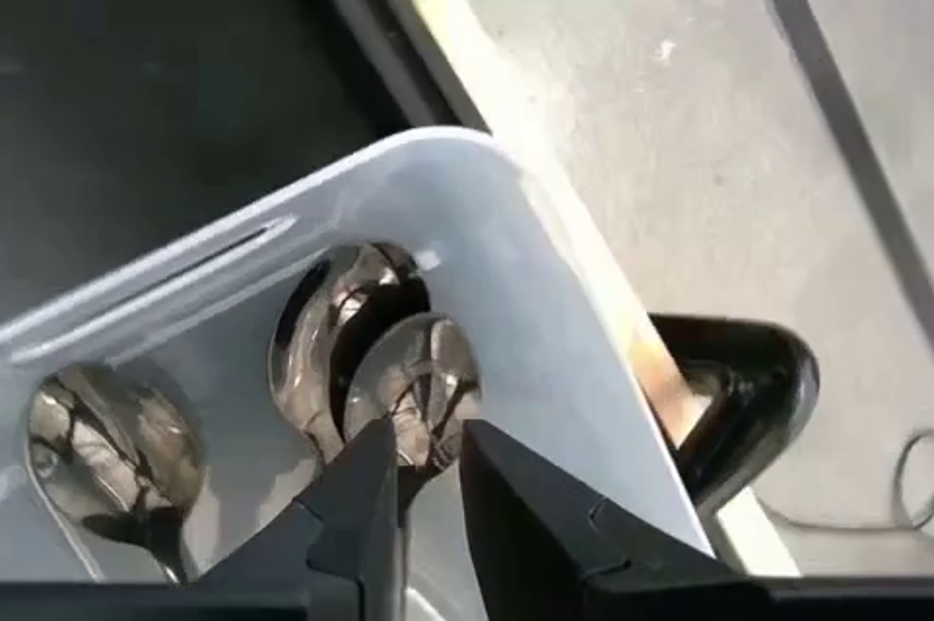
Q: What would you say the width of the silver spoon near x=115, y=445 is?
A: 4.7 cm
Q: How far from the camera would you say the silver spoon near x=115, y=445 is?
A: 15.0 cm
